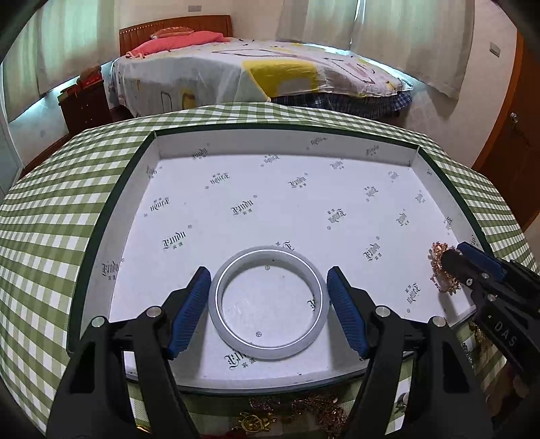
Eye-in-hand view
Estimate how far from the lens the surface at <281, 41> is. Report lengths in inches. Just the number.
57.9
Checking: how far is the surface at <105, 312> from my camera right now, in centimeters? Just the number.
9.3
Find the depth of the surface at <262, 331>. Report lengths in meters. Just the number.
0.106
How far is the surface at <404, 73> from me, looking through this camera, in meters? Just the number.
0.951
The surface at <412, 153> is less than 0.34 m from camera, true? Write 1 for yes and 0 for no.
1
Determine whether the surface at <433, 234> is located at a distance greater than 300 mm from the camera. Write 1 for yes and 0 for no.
0
